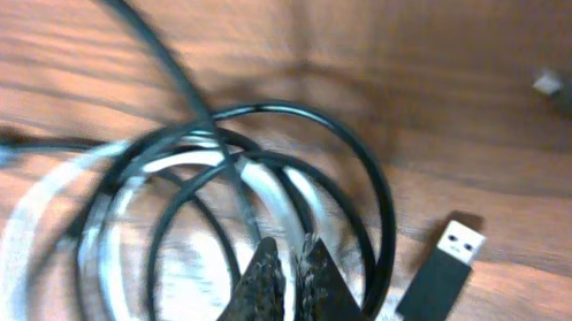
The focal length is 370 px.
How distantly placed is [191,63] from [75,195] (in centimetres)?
8.4

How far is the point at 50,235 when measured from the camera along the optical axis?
18.2 cm

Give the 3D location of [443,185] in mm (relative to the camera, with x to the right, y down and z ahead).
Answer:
(60, 10, 141)

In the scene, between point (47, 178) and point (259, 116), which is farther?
point (47, 178)

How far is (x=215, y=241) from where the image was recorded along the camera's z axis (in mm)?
163

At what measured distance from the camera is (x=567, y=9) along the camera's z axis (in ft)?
0.42

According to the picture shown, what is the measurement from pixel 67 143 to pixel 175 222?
6.5 centimetres

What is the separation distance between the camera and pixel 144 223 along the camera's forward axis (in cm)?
16.7

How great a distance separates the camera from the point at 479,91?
0.444ft

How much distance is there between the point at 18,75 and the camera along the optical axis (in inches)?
6.96

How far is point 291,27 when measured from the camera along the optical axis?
0.15 m

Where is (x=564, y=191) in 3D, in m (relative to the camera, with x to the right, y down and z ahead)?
(0.100, 0.011, 0.133)

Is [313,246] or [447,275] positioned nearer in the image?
[313,246]

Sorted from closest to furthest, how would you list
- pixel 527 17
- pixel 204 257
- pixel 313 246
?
pixel 313 246, pixel 527 17, pixel 204 257

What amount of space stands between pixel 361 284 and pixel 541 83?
0.10 m

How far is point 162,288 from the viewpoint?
17.1 centimetres

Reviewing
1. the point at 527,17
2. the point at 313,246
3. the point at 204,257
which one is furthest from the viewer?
the point at 204,257

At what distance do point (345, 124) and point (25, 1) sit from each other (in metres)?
0.16

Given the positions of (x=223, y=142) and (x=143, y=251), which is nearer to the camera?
(x=223, y=142)

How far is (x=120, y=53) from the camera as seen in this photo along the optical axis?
0.16 meters

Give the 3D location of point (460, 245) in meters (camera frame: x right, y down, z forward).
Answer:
(0.064, 0.031, 0.137)

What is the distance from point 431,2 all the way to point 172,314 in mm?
170

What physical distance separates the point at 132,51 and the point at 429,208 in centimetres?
14.1
